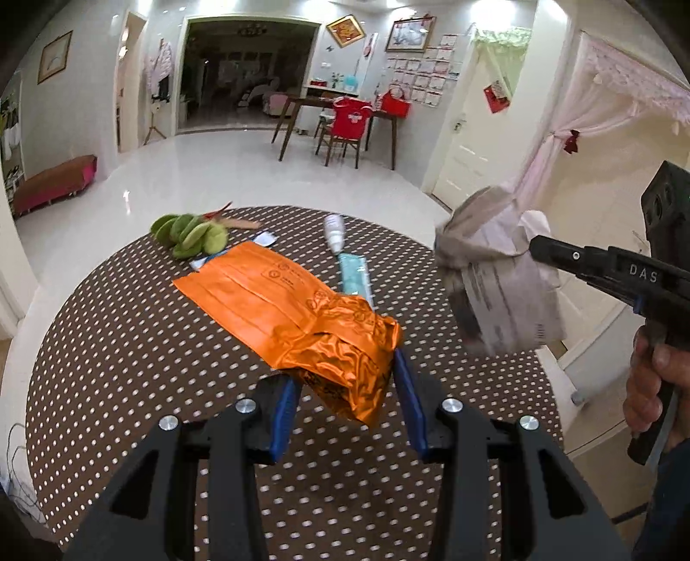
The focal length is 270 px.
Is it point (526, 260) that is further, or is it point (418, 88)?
point (418, 88)

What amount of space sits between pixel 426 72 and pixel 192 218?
338.9 centimetres

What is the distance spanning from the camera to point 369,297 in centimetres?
27.4

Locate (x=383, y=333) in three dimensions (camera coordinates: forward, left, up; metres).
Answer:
(0.111, -0.015, -0.019)

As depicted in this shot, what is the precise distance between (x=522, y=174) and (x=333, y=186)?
5.373 ft

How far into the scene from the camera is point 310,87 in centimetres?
336.3

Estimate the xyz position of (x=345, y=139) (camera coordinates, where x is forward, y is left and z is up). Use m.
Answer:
(2.592, 0.028, 1.638)

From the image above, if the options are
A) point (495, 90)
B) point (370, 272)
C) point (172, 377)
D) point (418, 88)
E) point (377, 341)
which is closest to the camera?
point (377, 341)

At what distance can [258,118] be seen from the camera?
406.2cm

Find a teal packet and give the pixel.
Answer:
[356, 276]

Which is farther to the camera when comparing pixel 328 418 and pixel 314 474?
pixel 328 418

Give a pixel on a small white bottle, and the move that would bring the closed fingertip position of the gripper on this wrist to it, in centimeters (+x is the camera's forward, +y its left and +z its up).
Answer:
(335, 229), offset (19.6, 1.5, 10.9)

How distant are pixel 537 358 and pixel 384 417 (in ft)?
0.727

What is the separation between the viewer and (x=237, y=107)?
13.610ft

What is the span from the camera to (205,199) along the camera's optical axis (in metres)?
1.769

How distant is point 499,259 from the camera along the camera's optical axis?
15.0 cm

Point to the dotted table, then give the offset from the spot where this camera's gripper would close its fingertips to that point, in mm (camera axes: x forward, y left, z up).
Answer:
(130, 367), offset (28, 180, -30)

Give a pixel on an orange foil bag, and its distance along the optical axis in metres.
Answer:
(298, 311), 0.108 metres

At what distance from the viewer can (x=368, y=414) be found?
0.306ft

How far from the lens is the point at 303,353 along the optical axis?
0.304 ft

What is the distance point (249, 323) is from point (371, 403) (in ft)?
0.184
